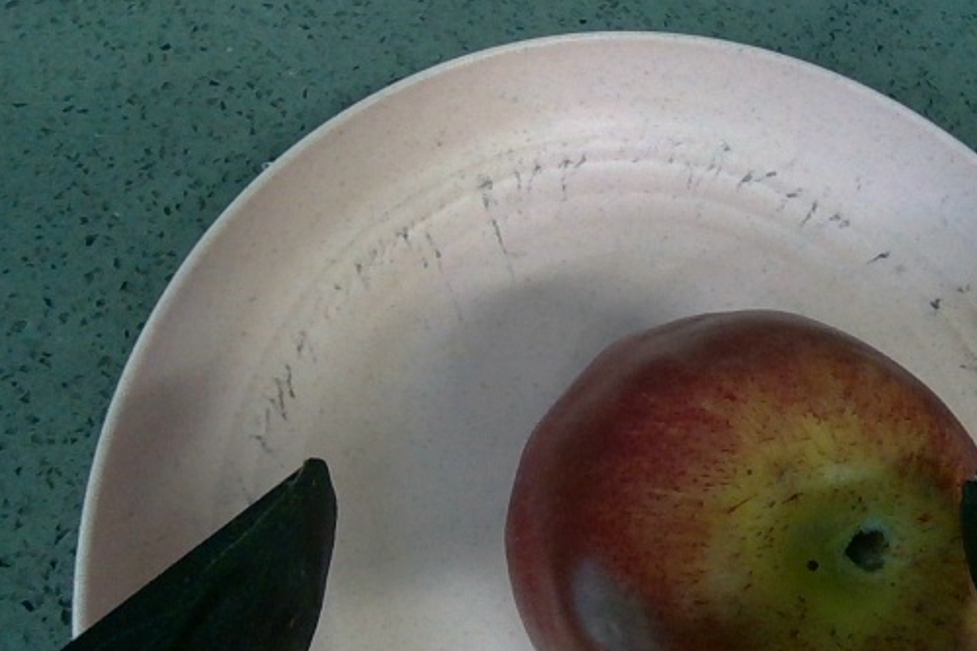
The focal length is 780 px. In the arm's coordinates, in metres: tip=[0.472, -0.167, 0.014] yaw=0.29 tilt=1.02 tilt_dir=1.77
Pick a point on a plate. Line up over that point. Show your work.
Plate: at (382, 315)
Where the gripper would land: (635, 497)
Error right in the image ≈ -0.042 m
Error up in the image ≈ 0.056 m
Image right, in the arm's axes = (cos(yaw), sin(yaw)) = (cos(0.29), sin(0.29)) = (0.958, 0.286)
Image up, in the arm's axes = (-sin(yaw), cos(yaw)) = (-0.286, 0.958)
Move = error right × image right + error up × image up = -0.042 × (0.958, 0.286) + 0.056 × (-0.286, 0.958) = (-0.056, 0.042) m
Goal = tip + move = (0.472, -0.167) + (-0.056, 0.042) = (0.416, -0.125) m
Length of the move = √((-0.056)² + 0.042²) = 0.070 m
Already lined up (within 0.02 m)? 0.070 ≥ 0.02, so no
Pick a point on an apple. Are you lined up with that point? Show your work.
Apple: at (747, 599)
Where the gripper would land: (635, 497)
Error right in the image ≈ 0.014 m
Error up in the image ≈ -0.013 m
Image right, in the arm's axes = (cos(yaw), sin(yaw)) = (cos(0.29), sin(0.29)) = (0.958, 0.286)
Image up, in the arm's axes = (-sin(yaw), cos(yaw)) = (-0.286, 0.958)
Move = error right × image right + error up × image up = 0.014 × (0.958, 0.286) + (-0.013) × (-0.286, 0.958) = (0.017, -0.008) m
Goal = tip + move = (0.472, -0.167) + (0.017, -0.008) = (0.489, -0.175) m
Length of the move = √(0.017² + (-0.008)²) = 0.019 m
Lined up (within 0.02 m)? 0.019 < 0.02, so yes
